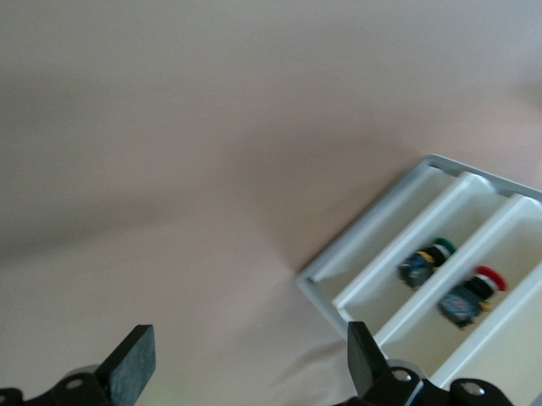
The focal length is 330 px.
Q1. If I'm looking through this camera, how far away is the red button seen at (470, 295)?
A1. 390 mm

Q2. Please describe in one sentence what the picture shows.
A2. The picture shows a pale, divided tray on a plain surface, containing one green-capped and one red-capped push-button component, with dark gripper jaws visible along the lower edge.

Q3. Camera-wise, the surface at (210, 298) or the surface at (268, 346), which is closer?
A3. the surface at (210, 298)

Q4. How far is the spot seen at (508, 253) from me, looking through this camera?
A4. 395 mm

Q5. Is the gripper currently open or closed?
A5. The gripper is open.

Q6. how far apart the surface at (159, 386) and the red button seen at (470, 295)
A6. 435 mm

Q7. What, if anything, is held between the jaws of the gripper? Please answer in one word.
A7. Nothing

